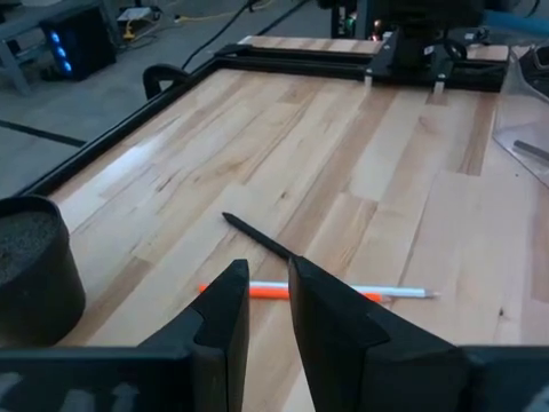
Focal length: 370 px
### Sideways and up-down adjustment to point the claw at the pencil at pixel (270, 292)?
Right 2.4 cm, down 13.0 cm.

### How far off is the pencil at pixel (270, 292) from whoever took this picture?
Approx. 33.6 cm.

